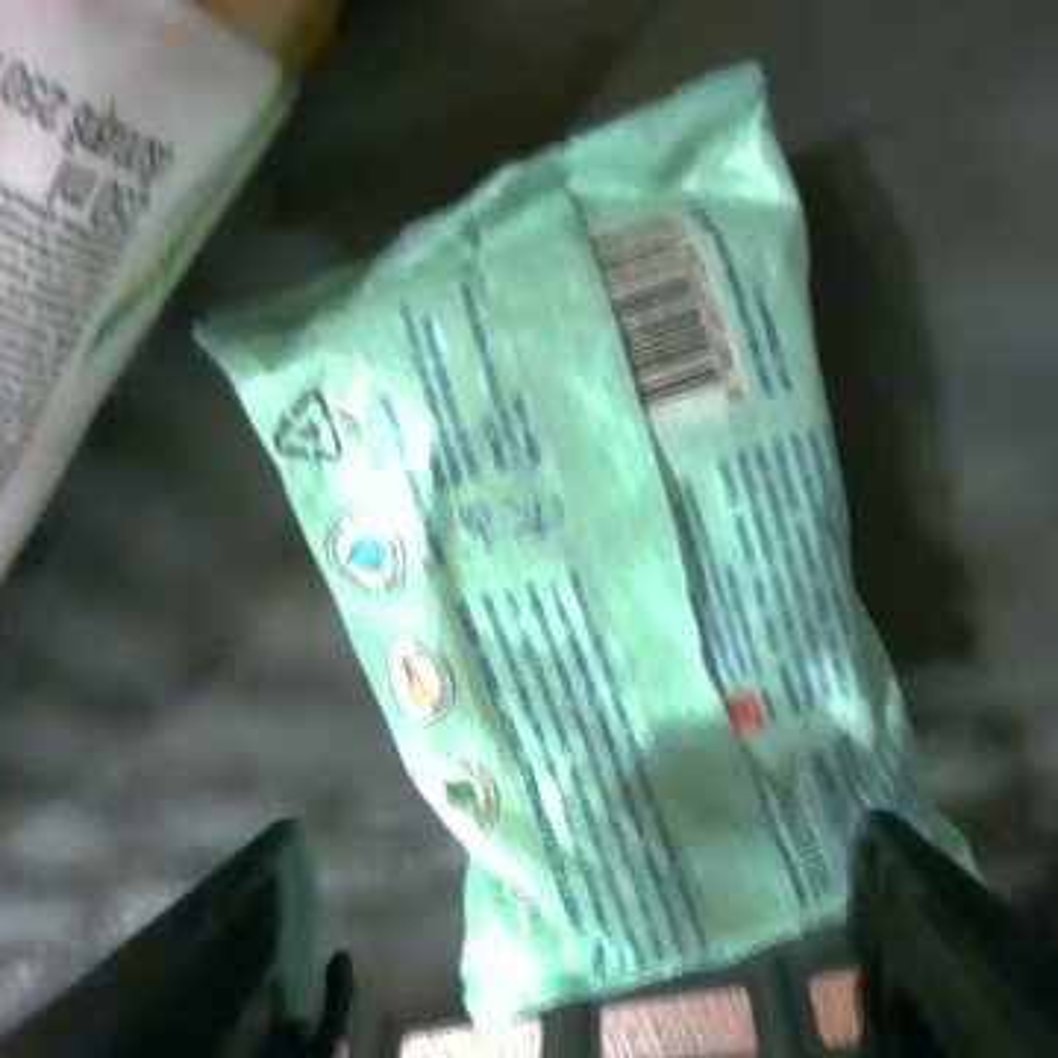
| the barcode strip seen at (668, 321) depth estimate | 118 millimeters |
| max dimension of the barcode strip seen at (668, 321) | 22 millimeters |
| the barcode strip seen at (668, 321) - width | 12 millimeters |
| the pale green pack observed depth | 118 millimeters |
